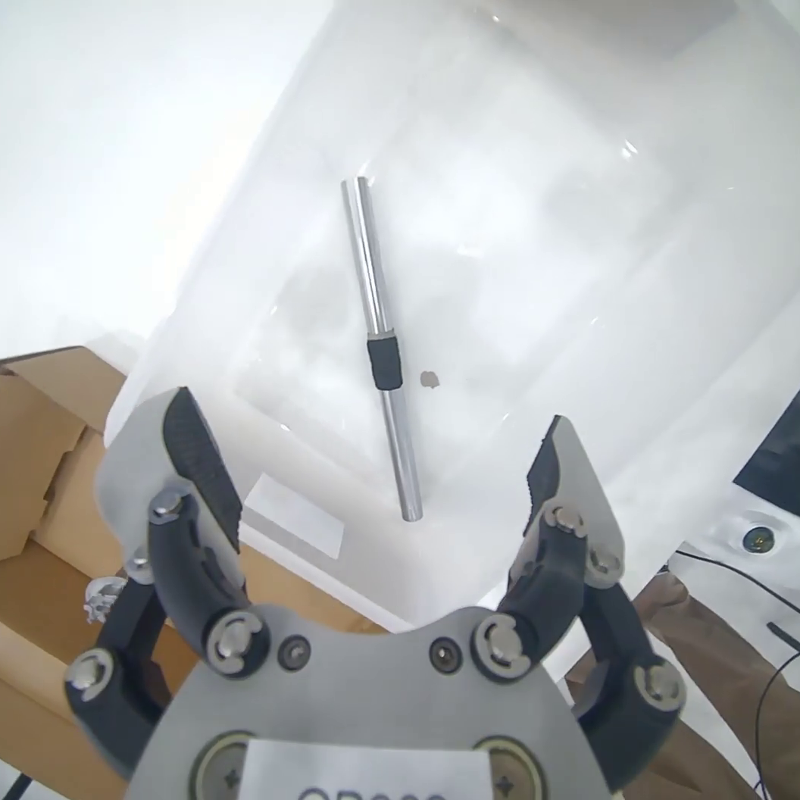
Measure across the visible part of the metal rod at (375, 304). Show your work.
Actual size ≈ 22.5 cm
Edge pixels: (353, 181), (414, 521)
Size in pixels = √((414 − 353)² + (521 − 181)²) = 345 px
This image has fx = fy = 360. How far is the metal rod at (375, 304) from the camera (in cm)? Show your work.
Depth = focal length × actual size / size in pixels = 360 × 22.5 / 345 = 23.5 cm
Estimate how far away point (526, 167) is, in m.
0.196
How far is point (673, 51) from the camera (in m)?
0.167
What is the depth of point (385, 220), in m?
0.209
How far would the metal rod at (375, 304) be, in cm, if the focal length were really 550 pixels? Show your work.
Depth = focal length × actual size / size in pixels = 550 × 22.5 / 345 = 35.9 cm
